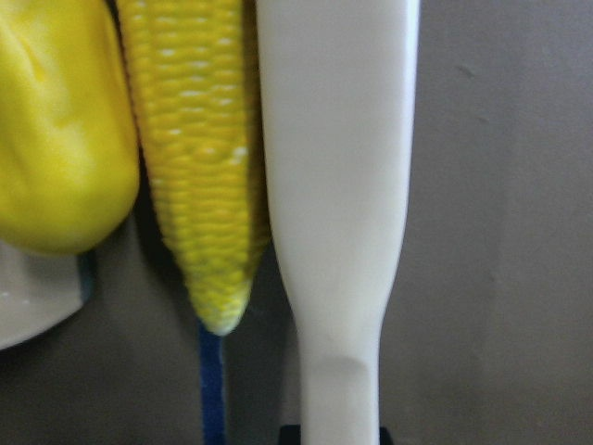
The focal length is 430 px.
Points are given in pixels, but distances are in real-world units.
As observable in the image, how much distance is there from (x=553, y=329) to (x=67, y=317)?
22.0 centimetres

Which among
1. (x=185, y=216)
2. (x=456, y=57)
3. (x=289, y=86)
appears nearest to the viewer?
(x=289, y=86)

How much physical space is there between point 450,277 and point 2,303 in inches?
7.29

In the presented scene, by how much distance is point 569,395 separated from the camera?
0.218m

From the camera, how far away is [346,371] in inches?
4.62

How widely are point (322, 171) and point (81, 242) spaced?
78 mm

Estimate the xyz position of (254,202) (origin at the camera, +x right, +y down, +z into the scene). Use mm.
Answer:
(-13, -6, 131)

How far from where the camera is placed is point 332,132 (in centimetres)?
10.7

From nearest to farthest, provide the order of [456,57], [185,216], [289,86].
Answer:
[289,86]
[185,216]
[456,57]

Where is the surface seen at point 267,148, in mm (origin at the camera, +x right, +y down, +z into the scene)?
(-8, -20, 117)

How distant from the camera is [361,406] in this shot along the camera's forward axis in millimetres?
119

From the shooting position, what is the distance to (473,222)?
0.188 metres

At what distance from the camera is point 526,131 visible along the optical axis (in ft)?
0.595

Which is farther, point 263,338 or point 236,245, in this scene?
point 263,338

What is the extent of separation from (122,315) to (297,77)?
125 millimetres

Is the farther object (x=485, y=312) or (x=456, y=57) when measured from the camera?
(x=485, y=312)

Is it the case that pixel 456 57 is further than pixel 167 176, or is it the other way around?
pixel 456 57

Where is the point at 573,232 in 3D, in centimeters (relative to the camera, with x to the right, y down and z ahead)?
(12.7, 0.5, 19.6)

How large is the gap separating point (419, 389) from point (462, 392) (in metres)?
0.023

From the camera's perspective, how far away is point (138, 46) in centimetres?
11.7

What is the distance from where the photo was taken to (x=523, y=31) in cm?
17.1

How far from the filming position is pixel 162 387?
0.186 m

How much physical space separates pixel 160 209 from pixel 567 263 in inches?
7.21
